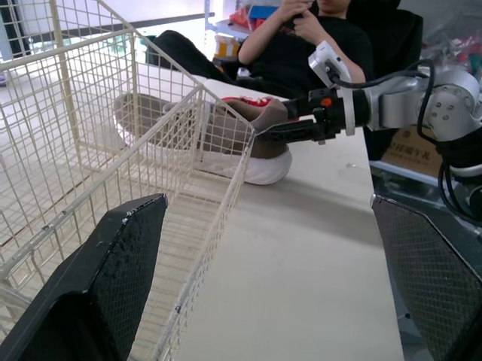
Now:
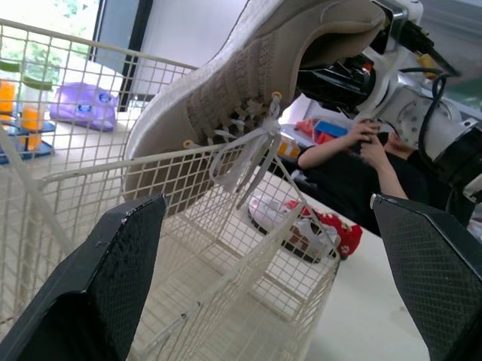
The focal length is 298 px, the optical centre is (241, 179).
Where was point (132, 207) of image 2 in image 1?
on the gripper
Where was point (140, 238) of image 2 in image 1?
on the gripper
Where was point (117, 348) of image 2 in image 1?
on the gripper
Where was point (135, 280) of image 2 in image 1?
on the gripper
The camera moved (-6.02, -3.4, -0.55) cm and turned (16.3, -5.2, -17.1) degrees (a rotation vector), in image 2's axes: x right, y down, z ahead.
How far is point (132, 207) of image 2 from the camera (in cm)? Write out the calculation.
Match in image 1: it moves with the camera, so can't triangulate
Estimated depth ≈ 7.8 cm
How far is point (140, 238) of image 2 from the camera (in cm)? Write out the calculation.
Match in image 1: it moves with the camera, so can't triangulate
Estimated depth ≈ 7.7 cm
